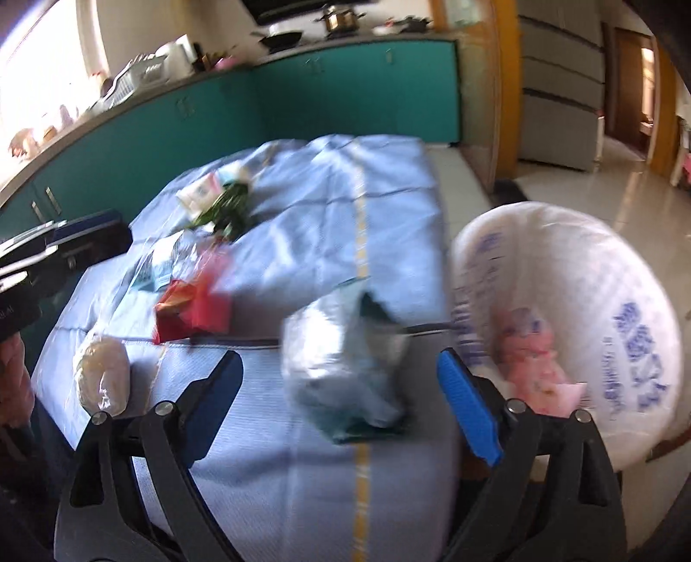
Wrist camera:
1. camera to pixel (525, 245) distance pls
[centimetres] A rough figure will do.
The depth is 26 centimetres.
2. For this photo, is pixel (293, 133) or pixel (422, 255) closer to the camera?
It's pixel (422, 255).
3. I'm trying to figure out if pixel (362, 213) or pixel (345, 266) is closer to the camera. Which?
Pixel (345, 266) is in front.
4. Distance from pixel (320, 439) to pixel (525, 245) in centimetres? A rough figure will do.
I'd say 29 centimetres.
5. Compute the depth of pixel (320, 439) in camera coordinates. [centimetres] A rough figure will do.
Its depth is about 12 centimetres.
